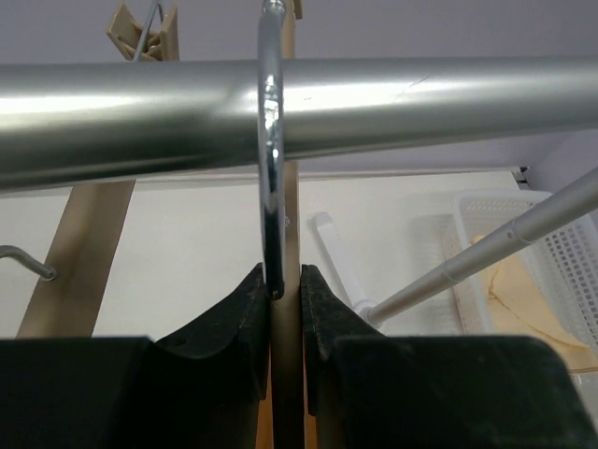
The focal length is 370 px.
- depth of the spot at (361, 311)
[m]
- 0.540 m
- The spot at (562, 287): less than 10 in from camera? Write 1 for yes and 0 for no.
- 0
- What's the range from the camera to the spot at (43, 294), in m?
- 0.116 m
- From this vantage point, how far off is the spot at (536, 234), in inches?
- 9.7 in
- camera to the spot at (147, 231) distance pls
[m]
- 0.555 m
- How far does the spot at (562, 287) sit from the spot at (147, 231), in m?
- 0.711 m
